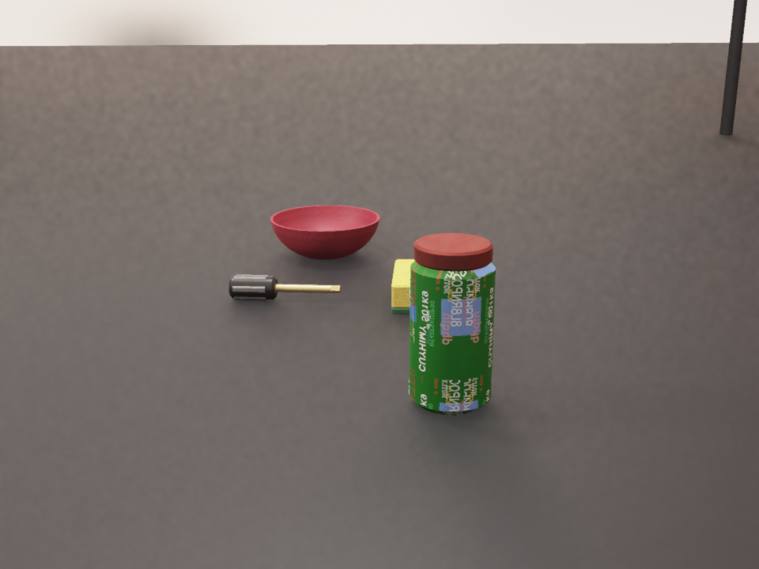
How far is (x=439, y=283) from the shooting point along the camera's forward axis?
0.717 meters

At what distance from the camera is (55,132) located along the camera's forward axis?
86.47 inches

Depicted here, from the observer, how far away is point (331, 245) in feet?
3.743

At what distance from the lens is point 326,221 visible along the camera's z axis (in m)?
1.257

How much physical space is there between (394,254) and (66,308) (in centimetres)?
41.0

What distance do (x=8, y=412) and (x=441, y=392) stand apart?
35.2 cm

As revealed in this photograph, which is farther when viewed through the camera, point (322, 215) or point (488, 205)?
point (488, 205)

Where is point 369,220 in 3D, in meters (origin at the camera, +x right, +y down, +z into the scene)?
(-0.013, -0.083, 1.226)

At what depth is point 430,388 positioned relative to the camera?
746 mm

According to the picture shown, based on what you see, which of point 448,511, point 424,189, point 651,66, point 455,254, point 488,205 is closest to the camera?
point 448,511

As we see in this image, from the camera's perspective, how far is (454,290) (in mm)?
716

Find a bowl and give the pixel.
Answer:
(325, 221)

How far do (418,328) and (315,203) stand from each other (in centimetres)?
76.9

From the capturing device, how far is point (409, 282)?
984 millimetres

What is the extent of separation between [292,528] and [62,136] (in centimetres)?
175.0

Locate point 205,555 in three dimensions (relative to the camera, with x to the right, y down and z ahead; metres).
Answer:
(-0.106, 0.165, 0.571)

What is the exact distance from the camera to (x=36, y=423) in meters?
0.741

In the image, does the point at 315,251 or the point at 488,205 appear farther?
the point at 488,205
